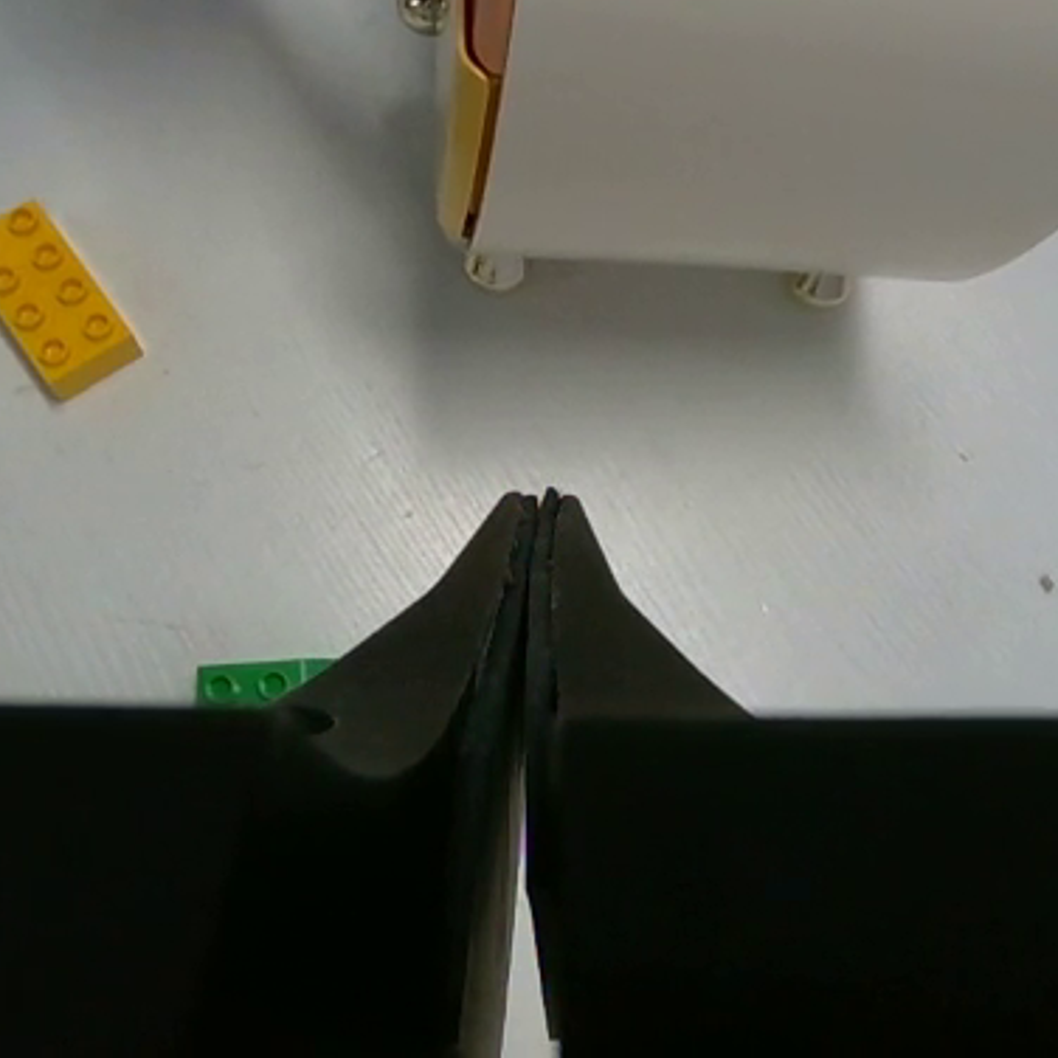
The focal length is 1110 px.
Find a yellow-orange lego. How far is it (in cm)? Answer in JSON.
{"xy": [43, 296], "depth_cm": 37.0}
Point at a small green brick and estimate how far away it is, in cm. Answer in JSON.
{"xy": [251, 679], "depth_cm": 34.0}
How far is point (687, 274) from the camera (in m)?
0.435
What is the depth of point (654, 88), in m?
0.247
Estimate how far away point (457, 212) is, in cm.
29.6
